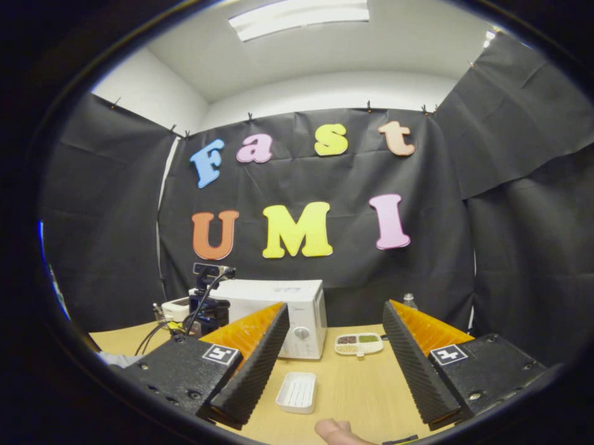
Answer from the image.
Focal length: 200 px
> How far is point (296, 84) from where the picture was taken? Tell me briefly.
161.4 cm, roughly.
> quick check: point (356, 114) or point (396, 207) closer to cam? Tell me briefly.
Point (396, 207) is closer.
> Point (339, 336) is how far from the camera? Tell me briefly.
The depth is 62.7 cm.
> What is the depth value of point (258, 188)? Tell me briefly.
106.7 cm.
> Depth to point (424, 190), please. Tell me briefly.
82.1 cm, roughly.
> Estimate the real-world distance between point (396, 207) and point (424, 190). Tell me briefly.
I get 18.6 cm.
